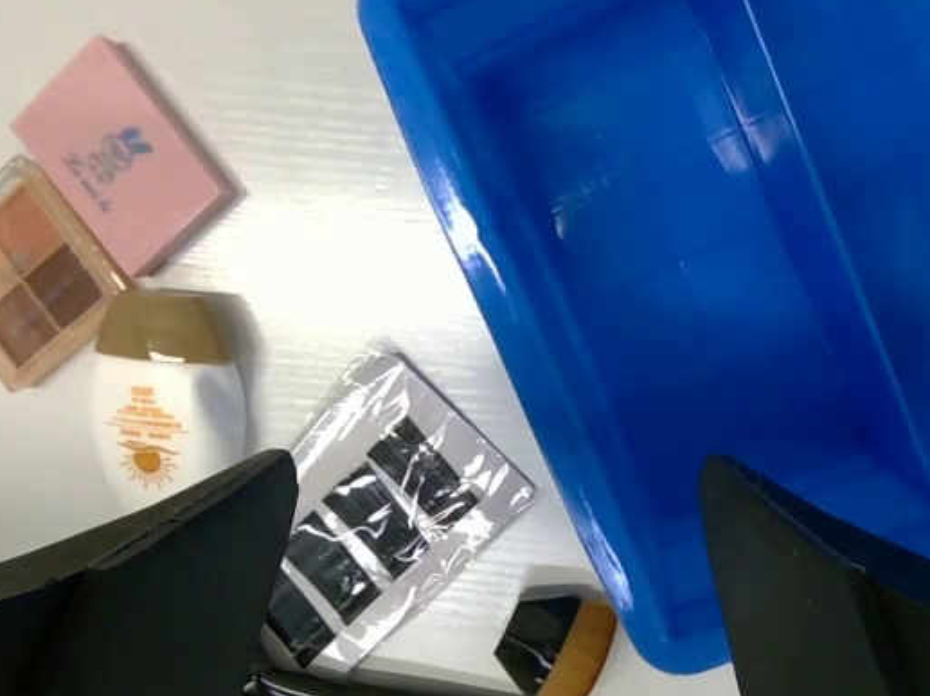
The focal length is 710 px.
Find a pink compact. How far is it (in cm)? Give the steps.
Location: (123, 159)
Endpoints: (56, 75), (186, 239)
Size in pixels = √((186 - 56)² + (239 - 75)²) = 209 px
Physical size ≈ 7.7 cm
Distance = focal length · physical size / size in pixels = 710 · 7.7 / 209 = 26.2 cm
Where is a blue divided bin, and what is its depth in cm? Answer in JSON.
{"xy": [754, 195], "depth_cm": 24.2}
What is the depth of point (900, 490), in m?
0.211
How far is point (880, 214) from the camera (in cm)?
23.7
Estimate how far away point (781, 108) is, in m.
0.191
